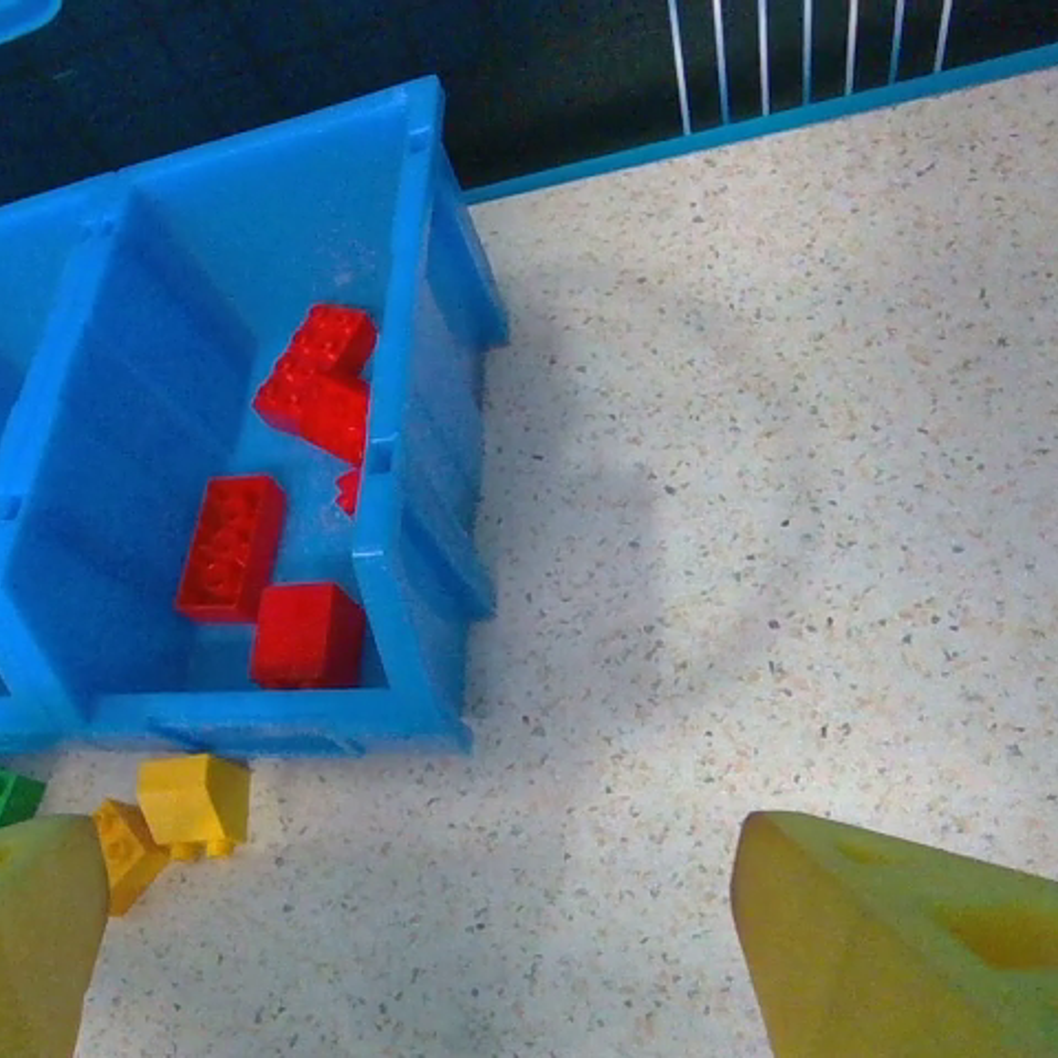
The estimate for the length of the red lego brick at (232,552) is 3 inches.
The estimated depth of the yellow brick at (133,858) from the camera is 13 inches.
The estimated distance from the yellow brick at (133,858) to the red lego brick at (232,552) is 5 inches.
